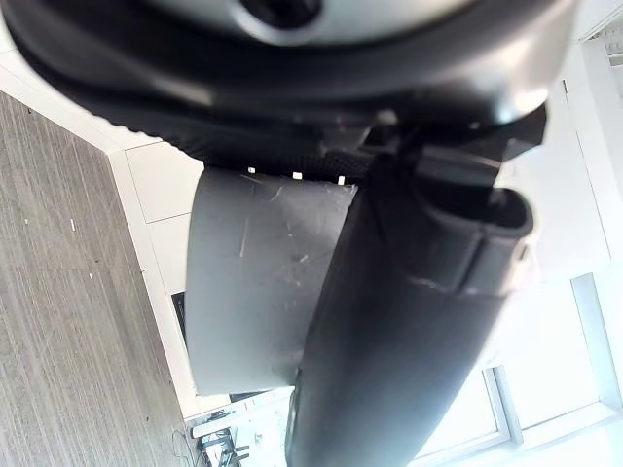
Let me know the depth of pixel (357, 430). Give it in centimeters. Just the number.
6.6
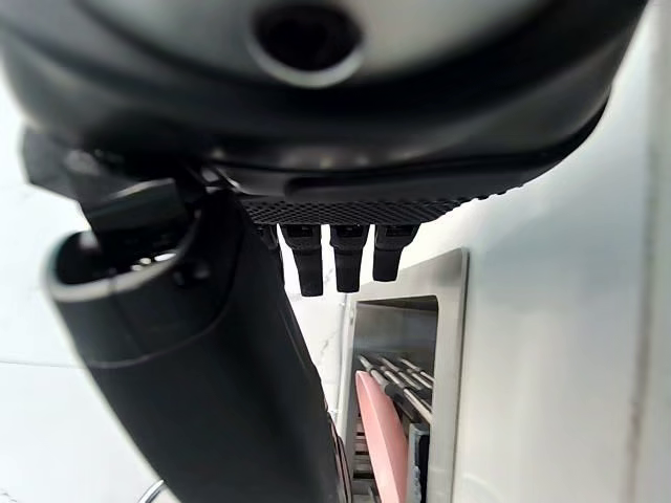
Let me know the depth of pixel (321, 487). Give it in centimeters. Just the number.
8.1
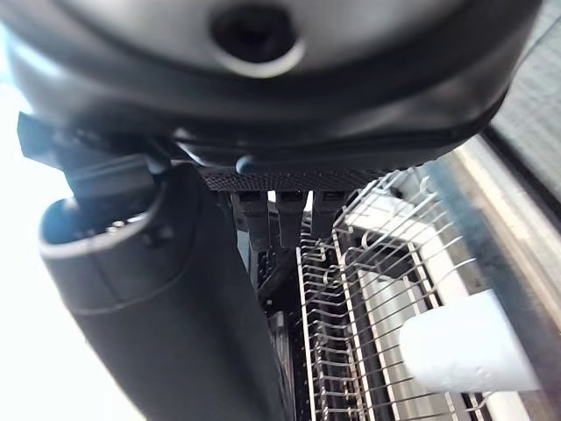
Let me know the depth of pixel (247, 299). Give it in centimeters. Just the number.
7.7
